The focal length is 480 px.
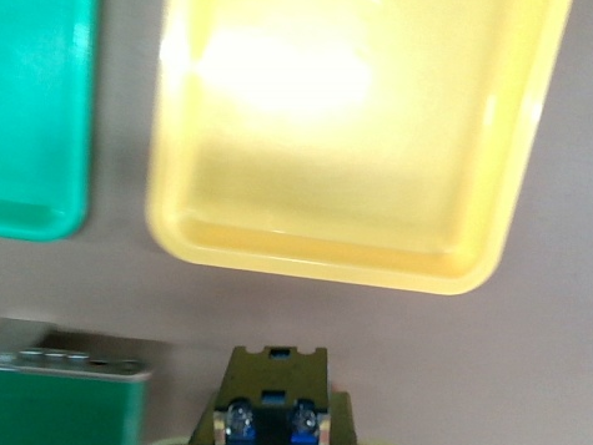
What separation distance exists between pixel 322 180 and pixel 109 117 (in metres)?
0.16

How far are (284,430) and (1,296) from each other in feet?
1.11

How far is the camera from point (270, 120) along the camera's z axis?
360 mm

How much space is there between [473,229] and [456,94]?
10.7 cm

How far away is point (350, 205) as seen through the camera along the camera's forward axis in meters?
0.38

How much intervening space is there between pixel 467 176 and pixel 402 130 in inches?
2.57

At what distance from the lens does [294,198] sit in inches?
14.79

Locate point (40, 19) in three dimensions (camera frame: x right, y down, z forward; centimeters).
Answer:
(-17.0, -13.5, 33.3)

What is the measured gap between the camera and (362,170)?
37.5 cm

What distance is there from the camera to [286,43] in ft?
1.15

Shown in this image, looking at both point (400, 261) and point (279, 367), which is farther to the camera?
point (400, 261)

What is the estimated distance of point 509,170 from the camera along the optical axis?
0.36m

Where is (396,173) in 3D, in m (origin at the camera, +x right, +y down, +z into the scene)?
(0.078, -0.038, 0.378)

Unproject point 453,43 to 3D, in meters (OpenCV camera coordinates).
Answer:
(0.117, -0.133, 0.359)

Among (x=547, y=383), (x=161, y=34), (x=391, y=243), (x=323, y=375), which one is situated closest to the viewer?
(x=323, y=375)

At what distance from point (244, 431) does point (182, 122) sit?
260mm

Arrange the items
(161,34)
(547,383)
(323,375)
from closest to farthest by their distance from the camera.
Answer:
(323,375), (161,34), (547,383)

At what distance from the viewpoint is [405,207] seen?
38.5 centimetres

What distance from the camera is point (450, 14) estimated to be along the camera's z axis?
1.164ft

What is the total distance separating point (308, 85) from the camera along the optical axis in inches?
14.07

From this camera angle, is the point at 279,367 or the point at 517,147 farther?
the point at 517,147

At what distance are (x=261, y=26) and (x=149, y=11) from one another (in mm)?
76
